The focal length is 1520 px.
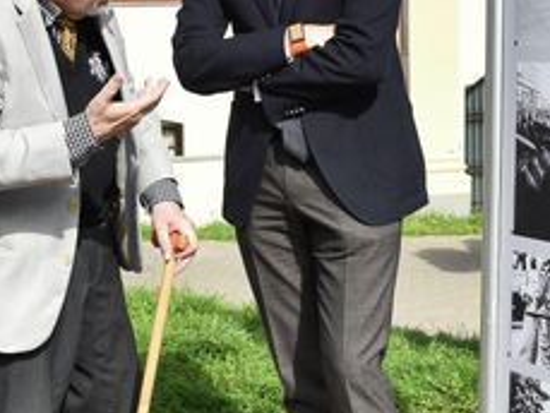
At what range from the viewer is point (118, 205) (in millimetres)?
3980

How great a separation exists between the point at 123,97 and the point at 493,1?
3.19 feet

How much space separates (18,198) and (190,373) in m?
2.91

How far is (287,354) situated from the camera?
169 inches

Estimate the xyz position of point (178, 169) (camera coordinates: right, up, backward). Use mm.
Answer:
(-1114, 431, -17644)

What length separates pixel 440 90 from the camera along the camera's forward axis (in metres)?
22.9

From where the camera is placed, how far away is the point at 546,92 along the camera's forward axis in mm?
3743

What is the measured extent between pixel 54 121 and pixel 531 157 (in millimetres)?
1174

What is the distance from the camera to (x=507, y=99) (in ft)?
12.7

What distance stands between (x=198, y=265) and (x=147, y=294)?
157 inches

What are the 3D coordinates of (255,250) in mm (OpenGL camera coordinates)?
(-54, -123, -4250)

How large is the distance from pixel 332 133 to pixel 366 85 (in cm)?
16

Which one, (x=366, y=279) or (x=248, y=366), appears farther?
(x=248, y=366)

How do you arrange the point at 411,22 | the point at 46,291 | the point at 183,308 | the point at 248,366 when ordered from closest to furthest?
the point at 46,291 → the point at 248,366 → the point at 183,308 → the point at 411,22

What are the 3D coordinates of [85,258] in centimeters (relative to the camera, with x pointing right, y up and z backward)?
(-48, -13, -385)

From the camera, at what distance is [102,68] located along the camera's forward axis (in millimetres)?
3891

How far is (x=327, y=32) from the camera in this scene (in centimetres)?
392

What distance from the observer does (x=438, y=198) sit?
760 inches

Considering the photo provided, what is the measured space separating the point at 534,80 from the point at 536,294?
523mm

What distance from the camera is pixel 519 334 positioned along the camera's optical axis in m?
3.87

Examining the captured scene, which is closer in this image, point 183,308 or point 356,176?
point 356,176

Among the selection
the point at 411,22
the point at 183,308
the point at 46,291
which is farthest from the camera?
the point at 411,22

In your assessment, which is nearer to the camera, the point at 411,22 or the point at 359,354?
the point at 359,354
